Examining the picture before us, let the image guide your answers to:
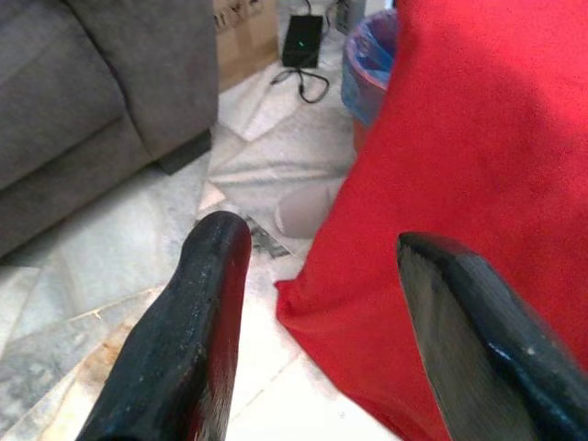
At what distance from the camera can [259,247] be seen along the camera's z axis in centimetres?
72.6

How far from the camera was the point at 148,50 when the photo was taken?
0.578m

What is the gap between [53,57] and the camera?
47.9cm

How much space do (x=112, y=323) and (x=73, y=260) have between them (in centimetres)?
16.2

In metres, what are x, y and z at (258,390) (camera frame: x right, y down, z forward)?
(-0.060, 0.273, 0.591)

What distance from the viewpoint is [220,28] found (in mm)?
826

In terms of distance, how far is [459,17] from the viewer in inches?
10.73

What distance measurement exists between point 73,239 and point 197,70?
0.410 meters

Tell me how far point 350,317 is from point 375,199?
0.168m

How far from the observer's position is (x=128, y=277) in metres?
0.692

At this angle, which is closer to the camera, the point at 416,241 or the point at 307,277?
the point at 416,241

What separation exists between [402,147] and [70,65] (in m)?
0.455

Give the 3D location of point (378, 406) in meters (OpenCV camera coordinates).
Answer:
(0.121, 0.278, 0.551)

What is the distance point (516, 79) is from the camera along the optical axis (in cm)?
24.5

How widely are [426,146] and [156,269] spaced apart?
1.844 ft

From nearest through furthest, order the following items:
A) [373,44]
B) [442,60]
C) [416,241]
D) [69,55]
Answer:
[416,241] < [442,60] < [69,55] < [373,44]

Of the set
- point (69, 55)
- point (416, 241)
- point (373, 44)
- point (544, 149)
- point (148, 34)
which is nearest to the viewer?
point (416, 241)

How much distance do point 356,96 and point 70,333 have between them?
2.092 feet

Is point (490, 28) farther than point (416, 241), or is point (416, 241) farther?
point (490, 28)

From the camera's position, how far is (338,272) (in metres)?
0.447

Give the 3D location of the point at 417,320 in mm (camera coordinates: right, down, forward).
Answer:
(30, 25, 92)

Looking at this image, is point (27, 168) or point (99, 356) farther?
point (99, 356)

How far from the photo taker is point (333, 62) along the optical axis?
100.0cm
